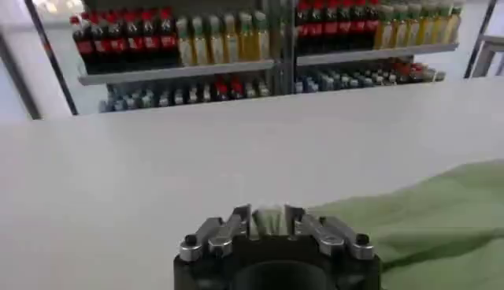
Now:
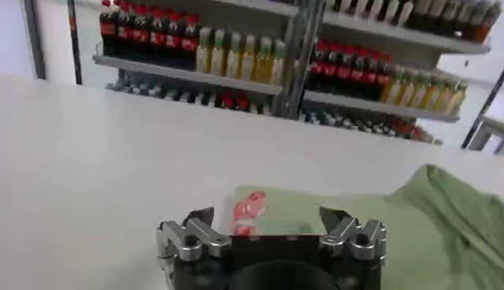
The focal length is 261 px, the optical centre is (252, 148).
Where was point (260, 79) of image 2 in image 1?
[248, 57]
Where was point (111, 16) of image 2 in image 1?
[84, 33]
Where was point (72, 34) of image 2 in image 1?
[51, 60]
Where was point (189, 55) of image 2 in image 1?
[172, 52]
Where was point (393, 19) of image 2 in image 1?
out of view
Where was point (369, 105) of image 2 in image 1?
[364, 54]
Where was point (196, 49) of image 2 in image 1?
[178, 43]
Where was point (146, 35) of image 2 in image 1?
[124, 43]
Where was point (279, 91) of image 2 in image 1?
[271, 65]
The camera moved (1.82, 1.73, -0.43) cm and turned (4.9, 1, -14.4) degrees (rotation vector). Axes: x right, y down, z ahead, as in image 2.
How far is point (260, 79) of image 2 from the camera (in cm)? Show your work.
Match in image 1: (248, 57)
Lens distortion: small
Corrected for the turn = (248, 57) rotated by (-4.9, -1, 14.4) degrees = (263, 82)
Shift in x = 263 − 260 = 3 px, too small to triangulate
Estimated depth ≈ 128.8 cm
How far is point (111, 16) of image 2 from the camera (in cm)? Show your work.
Match in image 1: (84, 33)
Lens distortion: small
Corrected for the turn = (84, 33) rotated by (-4.9, -1, 14.4) degrees = (115, 21)
Shift in y = 21 − 16 = 5 px, too small to triangulate
Estimated depth ≈ 112.6 cm
